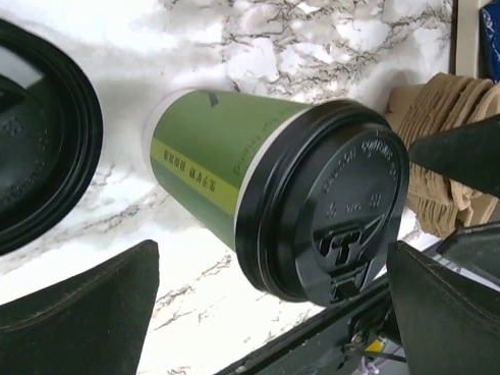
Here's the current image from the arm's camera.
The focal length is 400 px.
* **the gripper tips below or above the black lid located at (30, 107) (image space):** below
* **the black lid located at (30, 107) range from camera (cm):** 16.1
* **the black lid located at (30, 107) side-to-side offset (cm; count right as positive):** -10.0
